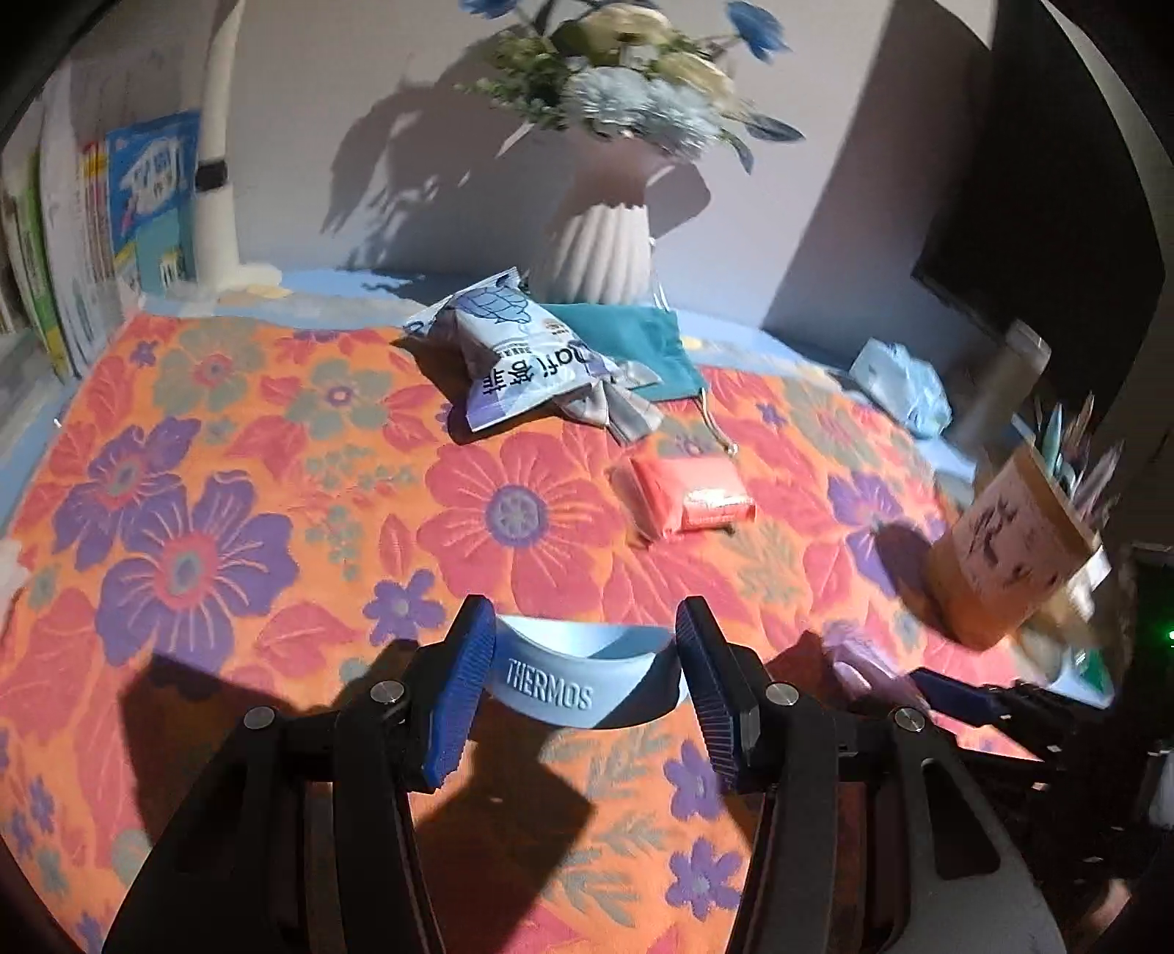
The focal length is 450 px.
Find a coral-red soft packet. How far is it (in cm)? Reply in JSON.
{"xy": [682, 492], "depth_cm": 21.8}
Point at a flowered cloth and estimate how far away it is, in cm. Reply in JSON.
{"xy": [250, 511], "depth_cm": 17.1}
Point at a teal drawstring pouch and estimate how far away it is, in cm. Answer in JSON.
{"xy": [625, 332], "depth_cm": 31.6}
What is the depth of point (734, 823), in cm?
12.8
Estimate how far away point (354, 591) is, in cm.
16.3
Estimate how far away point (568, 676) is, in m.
0.095
